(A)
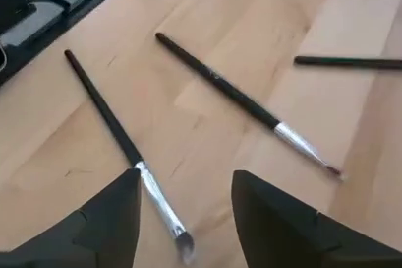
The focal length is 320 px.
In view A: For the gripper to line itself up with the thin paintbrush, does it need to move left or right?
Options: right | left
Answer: right
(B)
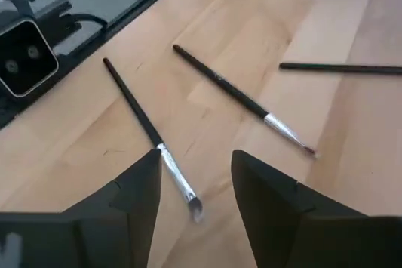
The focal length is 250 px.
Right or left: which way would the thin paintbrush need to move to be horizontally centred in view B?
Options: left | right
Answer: left
